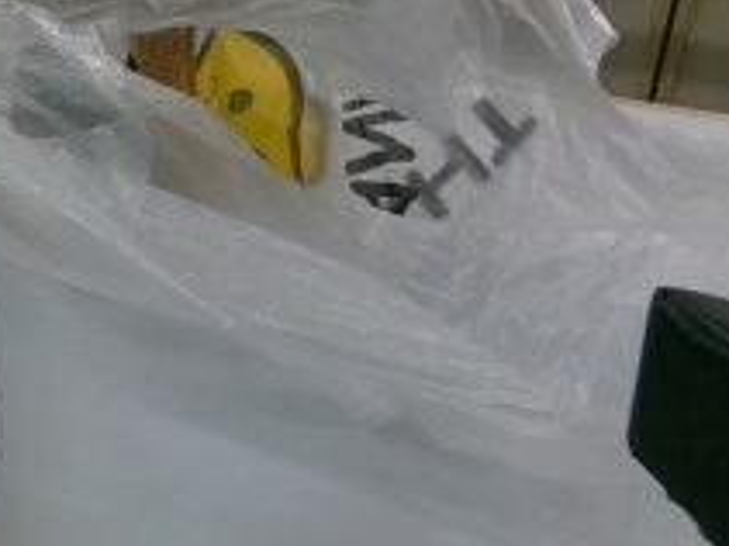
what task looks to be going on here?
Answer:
handling a plastic bag
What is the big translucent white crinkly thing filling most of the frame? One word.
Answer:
bag
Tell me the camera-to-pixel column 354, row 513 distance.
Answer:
Pixel column 354, row 513 has a depth from the camera of 216 millimetres.
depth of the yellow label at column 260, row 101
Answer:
Seen from the camera, the yellow label at column 260, row 101 lies at a depth of 303 millimetres.
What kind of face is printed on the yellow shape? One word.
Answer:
smiley
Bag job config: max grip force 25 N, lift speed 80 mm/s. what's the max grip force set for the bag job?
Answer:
The max grip force is 25 N.
